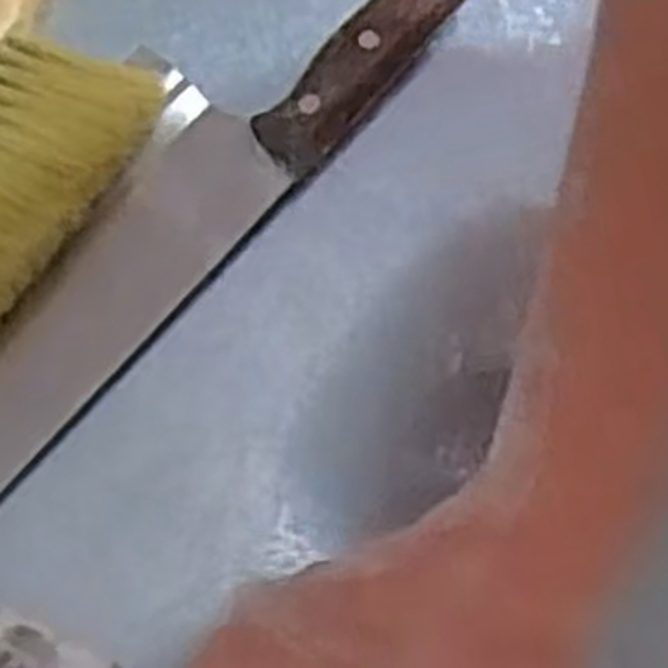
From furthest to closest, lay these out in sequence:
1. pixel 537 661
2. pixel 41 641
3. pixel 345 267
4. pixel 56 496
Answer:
1. pixel 345 267
2. pixel 56 496
3. pixel 41 641
4. pixel 537 661

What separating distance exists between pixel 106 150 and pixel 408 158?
12.9cm

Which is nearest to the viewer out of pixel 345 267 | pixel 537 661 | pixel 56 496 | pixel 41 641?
pixel 537 661

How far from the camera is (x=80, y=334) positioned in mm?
473

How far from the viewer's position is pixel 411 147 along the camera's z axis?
53.4 cm

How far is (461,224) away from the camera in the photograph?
52.1 cm

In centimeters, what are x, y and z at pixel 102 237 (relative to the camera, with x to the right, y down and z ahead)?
(-8.8, -3.7, 48.4)

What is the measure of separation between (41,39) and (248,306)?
13.6cm

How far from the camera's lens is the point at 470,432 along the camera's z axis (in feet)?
1.586

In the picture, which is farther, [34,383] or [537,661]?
[34,383]

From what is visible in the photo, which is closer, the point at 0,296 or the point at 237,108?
the point at 0,296

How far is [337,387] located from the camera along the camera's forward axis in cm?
48.3

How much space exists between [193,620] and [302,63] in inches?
9.19

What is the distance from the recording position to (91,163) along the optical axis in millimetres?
473

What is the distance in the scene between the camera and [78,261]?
1.575 feet

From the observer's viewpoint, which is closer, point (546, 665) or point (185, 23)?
point (546, 665)

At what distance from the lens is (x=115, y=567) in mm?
454

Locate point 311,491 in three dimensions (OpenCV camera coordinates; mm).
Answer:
(-9, 57, 471)

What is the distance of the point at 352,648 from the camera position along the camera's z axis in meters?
0.308

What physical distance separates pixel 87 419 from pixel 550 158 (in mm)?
223

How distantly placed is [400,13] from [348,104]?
0.156 feet

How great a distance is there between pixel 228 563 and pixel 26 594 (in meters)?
0.071

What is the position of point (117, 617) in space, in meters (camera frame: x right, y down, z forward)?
(-0.076, 0.098, 0.450)
